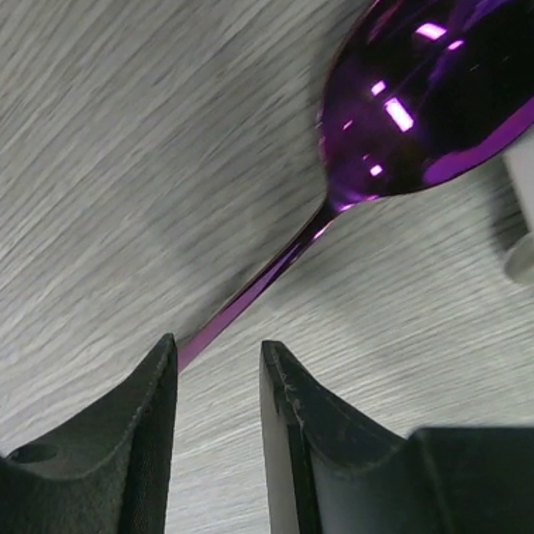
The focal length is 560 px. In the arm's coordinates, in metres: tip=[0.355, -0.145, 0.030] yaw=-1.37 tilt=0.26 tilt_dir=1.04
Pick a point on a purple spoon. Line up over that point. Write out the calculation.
Purple spoon: pixel (464, 52)
Going straight down, the gripper lands at: (232, 308)
Error right in the picture ≈ 0.042 m
Error up in the picture ≈ 0.080 m
Picture right, in the arm's axes = (cos(yaw), sin(yaw)) = (cos(-1.37), sin(-1.37)) = (0.199, -0.980)
Picture up, in the arm's axes = (-sin(yaw), cos(yaw)) = (0.980, 0.199)
Move = error right × picture right + error up × picture up = 0.042 × (0.199, -0.980) + 0.080 × (0.980, 0.199) = (0.087, -0.025) m
Goal = tip + move = (0.355, -0.145) + (0.087, -0.025) = (0.442, -0.170) m
Length of the move = √(0.087² + (-0.025)²) = 0.091 m
Lined up already (within 0.02 m)? 0.091 ≥ 0.02, so no
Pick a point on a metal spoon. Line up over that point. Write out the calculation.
Metal spoon: pixel (523, 265)
Going straight down, the gripper lands at: (232, 308)
Error right in the picture ≈ 0.068 m
Error up in the picture ≈ 0.032 m
Picture right, in the arm's axes = (cos(yaw), sin(yaw)) = (cos(-1.37), sin(-1.37)) = (0.199, -0.980)
Picture up, in the arm's axes = (-sin(yaw), cos(yaw)) = (0.980, 0.199)
Move = error right × picture right + error up × picture up = 0.068 × (0.199, -0.980) + 0.032 × (0.980, 0.199) = (0.045, -0.060) m
Goal = tip + move = (0.355, -0.145) + (0.045, -0.060) = (0.400, -0.205) m
Length of the move = √(0.045² + (-0.060)²) = 0.075 m
Lined up already (within 0.02 m)? 0.075 ≥ 0.02, so no
